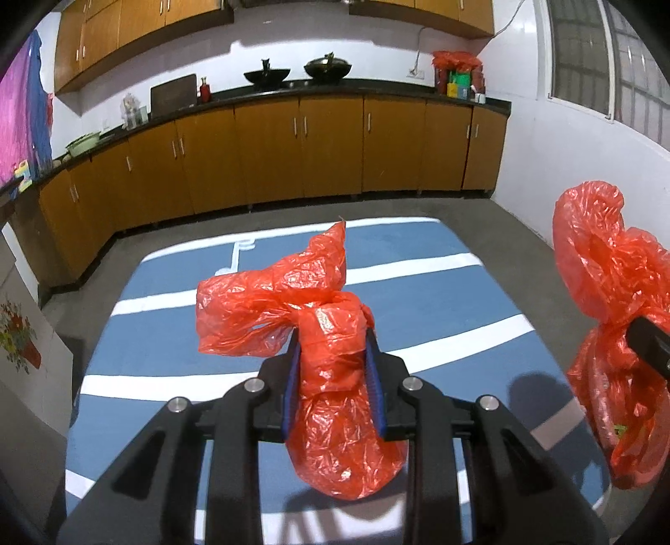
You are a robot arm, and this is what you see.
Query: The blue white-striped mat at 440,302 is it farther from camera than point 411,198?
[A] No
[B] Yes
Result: A
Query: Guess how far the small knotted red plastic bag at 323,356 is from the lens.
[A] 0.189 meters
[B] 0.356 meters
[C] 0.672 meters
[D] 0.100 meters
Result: D
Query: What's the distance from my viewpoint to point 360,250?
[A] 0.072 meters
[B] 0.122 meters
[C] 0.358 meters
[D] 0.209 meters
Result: C
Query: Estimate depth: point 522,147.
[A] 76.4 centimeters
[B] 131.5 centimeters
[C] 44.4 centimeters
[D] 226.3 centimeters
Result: B
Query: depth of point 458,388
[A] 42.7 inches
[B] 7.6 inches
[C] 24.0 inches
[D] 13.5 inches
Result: B
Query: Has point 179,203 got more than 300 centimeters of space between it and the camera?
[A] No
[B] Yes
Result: A
